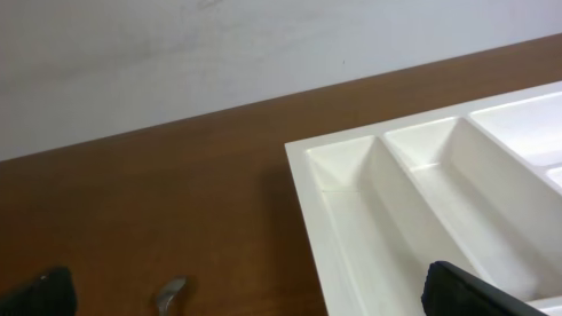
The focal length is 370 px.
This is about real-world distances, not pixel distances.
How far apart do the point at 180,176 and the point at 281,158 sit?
0.130m

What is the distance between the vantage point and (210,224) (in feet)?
1.241

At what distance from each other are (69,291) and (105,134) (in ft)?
1.888

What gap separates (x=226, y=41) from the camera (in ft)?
1.847

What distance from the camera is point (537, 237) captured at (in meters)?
0.286

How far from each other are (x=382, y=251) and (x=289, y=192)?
11.9cm

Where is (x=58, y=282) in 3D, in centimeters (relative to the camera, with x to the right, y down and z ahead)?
(-5.3, 3.0, 8.5)

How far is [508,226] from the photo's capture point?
0.311 m

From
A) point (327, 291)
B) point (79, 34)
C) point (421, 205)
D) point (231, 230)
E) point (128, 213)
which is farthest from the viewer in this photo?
point (79, 34)

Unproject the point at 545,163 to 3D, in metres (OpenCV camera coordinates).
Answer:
(0.247, 0.005, 0.367)

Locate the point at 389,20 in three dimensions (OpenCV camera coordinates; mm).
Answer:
(164, -210, 575)

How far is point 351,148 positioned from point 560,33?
1.552 feet

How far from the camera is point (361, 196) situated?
0.376 meters

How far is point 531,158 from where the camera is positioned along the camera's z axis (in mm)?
377

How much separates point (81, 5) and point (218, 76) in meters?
0.222

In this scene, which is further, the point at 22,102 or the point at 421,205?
the point at 22,102

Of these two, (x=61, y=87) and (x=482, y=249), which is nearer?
(x=482, y=249)

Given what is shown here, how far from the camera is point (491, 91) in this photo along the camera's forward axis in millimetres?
497

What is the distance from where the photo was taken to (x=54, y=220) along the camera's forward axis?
0.437m

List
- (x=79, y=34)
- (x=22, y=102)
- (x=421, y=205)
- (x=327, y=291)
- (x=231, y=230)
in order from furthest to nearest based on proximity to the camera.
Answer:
(x=22, y=102)
(x=79, y=34)
(x=231, y=230)
(x=421, y=205)
(x=327, y=291)

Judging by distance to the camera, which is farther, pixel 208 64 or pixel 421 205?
pixel 208 64

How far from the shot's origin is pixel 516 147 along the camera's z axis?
388 mm

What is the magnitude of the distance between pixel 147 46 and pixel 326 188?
0.360 m
